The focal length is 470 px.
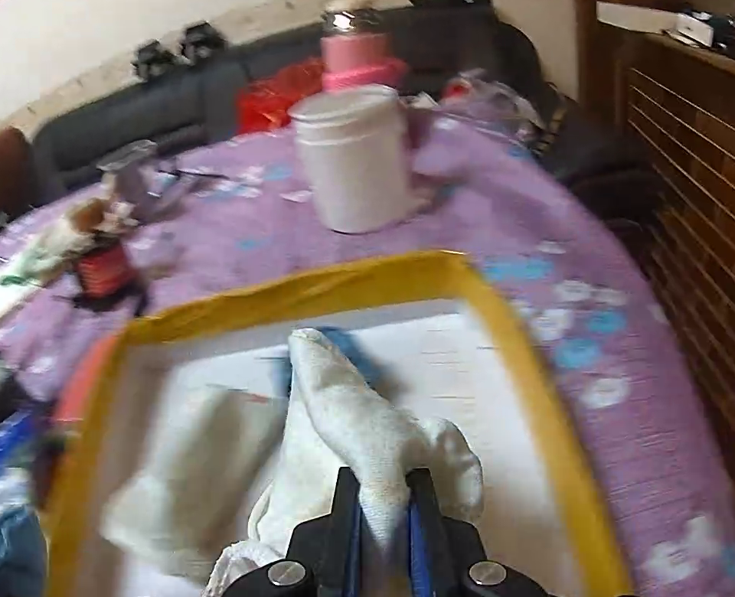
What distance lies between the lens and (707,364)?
79.8cm

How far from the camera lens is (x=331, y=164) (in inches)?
13.87

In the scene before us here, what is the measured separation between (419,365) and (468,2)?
58.70 inches

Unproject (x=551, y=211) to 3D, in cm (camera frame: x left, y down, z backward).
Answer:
(-13.9, -6.9, -33.7)

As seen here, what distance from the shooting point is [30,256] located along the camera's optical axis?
1.633 feet

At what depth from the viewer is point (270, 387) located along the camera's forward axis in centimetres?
26.9

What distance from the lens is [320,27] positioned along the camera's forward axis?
1380 mm

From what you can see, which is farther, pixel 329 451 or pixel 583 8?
pixel 583 8

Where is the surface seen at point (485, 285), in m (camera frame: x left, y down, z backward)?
(-0.063, -0.008, -0.248)

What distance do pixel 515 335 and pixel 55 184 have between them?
1835 millimetres

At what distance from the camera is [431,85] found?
1.374 meters

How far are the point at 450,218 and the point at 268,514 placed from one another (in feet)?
0.919

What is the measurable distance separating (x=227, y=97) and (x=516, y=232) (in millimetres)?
1328

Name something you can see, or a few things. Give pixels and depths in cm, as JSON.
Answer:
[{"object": "purple flowered tablecloth", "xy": [537, 198], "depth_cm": 35.3}, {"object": "white cloth", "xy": [360, 428], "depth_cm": 11.7}, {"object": "white jar", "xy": [357, 168], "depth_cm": 35.2}, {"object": "tray", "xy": [552, 412], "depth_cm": 18.4}, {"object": "pink container", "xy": [357, 53], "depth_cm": 43.7}]

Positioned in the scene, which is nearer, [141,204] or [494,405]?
[494,405]

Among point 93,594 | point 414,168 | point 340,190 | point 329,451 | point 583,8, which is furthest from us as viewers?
point 583,8

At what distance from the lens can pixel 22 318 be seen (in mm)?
415

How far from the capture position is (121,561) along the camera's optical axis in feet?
0.616
